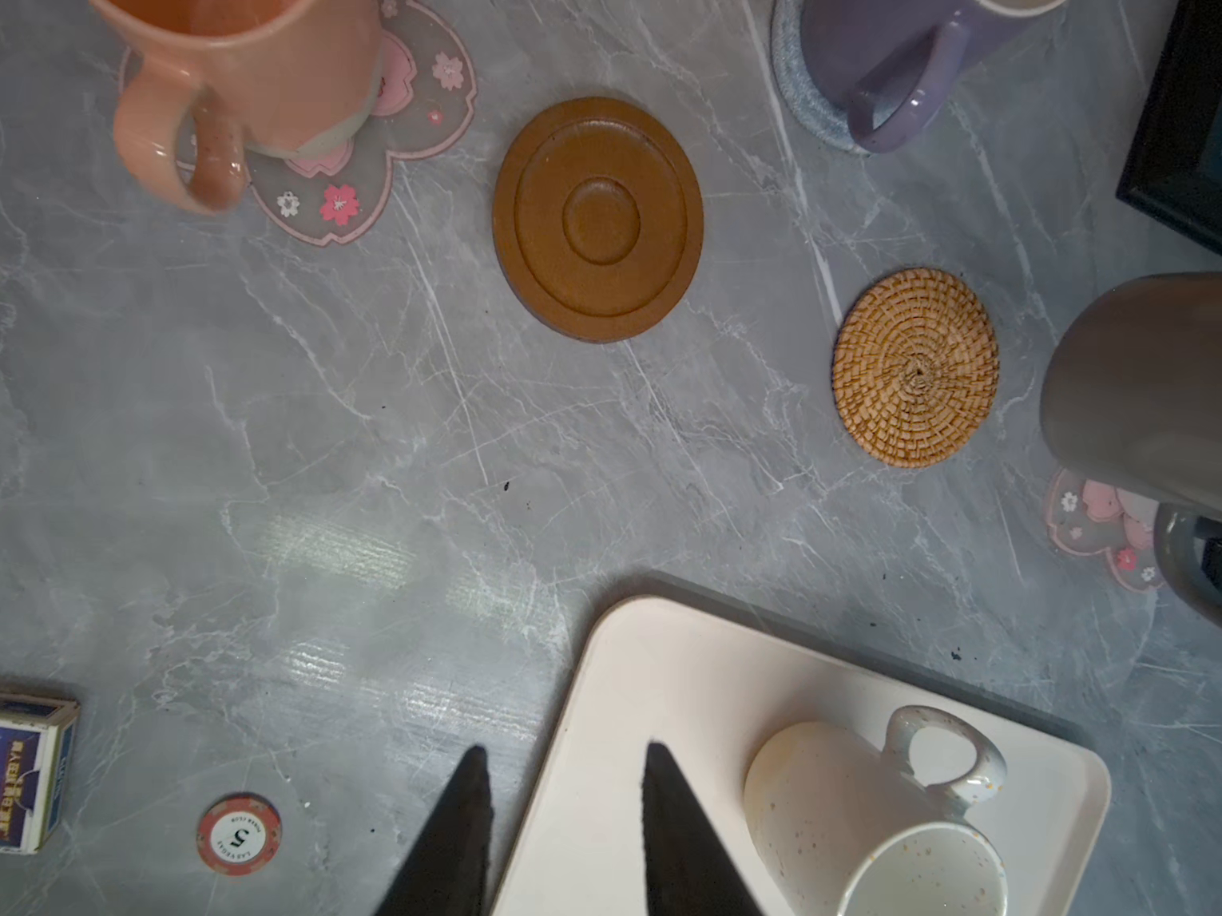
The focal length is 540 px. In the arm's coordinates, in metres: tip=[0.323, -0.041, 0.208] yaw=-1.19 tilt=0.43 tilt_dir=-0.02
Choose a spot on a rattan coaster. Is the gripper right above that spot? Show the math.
Rattan coaster: pixel (914, 370)
Going straight down, the gripper lands at: (495, 546)
Offset right in the image ≈ 0.244 m
Offset up in the image ≈ 0.090 m
Image right, in the arm's axes = (cos(yaw), sin(yaw)) = (cos(-1.19), sin(-1.19)) = (0.372, -0.928)
Image up, in the arm's axes = (-sin(yaw), cos(yaw)) = (0.928, 0.372)
Move = offset right × image right + offset up × image up = 0.244 × (0.372, -0.928) + 0.090 × (0.928, 0.372) = (0.174, -0.193) m
Goal = tip + move = (0.323, -0.041) + (0.174, -0.193) = (0.497, -0.234) m
Length of the move = √(0.174² + (-0.193)²) = 0.260 m
Lined up (within 0.02 m)? 0.260 ≥ 0.02, so no
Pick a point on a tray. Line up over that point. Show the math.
Tray: pixel (690, 680)
Going straight down, the gripper lands at: (495, 546)
Offset right in the image ≈ 0.111 m
Offset up in the image ≈ -0.078 m
Image right, in the arm's axes = (cos(yaw), sin(yaw)) = (cos(-1.19), sin(-1.19)) = (0.372, -0.928)
Image up, in the arm's axes = (-sin(yaw), cos(yaw)) = (0.928, 0.372)
Move = offset right × image right + offset up × image up = 0.111 × (0.372, -0.928) + (-0.078) × (0.928, 0.372) = (-0.031, -0.132) m
Goal = tip + move = (0.323, -0.041) + (-0.031, -0.132) = (0.292, -0.173) m
Length of the move = √((-0.031)² + (-0.132)²) = 0.136 m
Lined up already (within 0.02 m)? 0.136 ≥ 0.02, so no
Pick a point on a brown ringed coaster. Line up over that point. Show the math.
Brown ringed coaster: pixel (599, 201)
Going straight down, the gripper lands at: (495, 546)
Offset right in the image ≈ 0.054 m
Offset up in the image ≈ 0.166 m
Image right, in the arm's axes = (cos(yaw), sin(yaw)) = (cos(-1.19), sin(-1.19)) = (0.372, -0.928)
Image up, in the arm's axes = (-sin(yaw), cos(yaw)) = (0.928, 0.372)
Move = offset right × image right + offset up × image up = 0.054 × (0.372, -0.928) + 0.166 × (0.928, 0.372) = (0.174, 0.012) m
Goal = tip + move = (0.323, -0.041) + (0.174, 0.012) = (0.497, -0.029) m
Length of the move = √(0.174² + 0.012²) = 0.174 m
Lined up already (within 0.02 m)? 0.174 ≥ 0.02, so no
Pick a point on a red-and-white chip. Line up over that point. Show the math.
Red-and-white chip: pixel (243, 826)
Going straight down, the gripper lands at: (495, 546)
Offset right in the image ≈ -0.131 m
Offset up in the image ≈ -0.133 m
Image right, in the arm's axes = (cos(yaw), sin(yaw)) = (cos(-1.19), sin(-1.19)) = (0.372, -0.928)
Image up, in the arm's axes = (-sin(yaw), cos(yaw)) = (0.928, 0.372)
Move = offset right × image right + offset up × image up = -0.131 × (0.372, -0.928) + (-0.133) × (0.928, 0.372) = (-0.172, 0.072) m
Goal = tip + move = (0.323, -0.041) + (-0.172, 0.072) = (0.151, 0.031) m
Length of the move = √((-0.172)² + 0.072²) = 0.186 m
Lined up already (within 0.02 m)? 0.186 ≥ 0.02, so no
